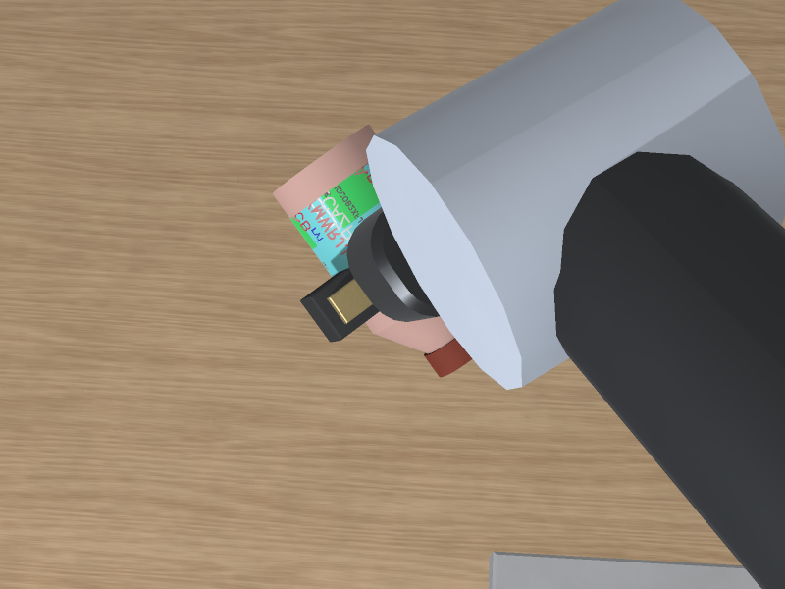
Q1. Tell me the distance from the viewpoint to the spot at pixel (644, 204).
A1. About 33.5 centimetres

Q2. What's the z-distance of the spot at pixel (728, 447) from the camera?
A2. About 29.7 centimetres

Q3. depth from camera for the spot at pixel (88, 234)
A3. About 165.7 centimetres

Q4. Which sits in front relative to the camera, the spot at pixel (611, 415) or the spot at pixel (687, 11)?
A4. The spot at pixel (687, 11)

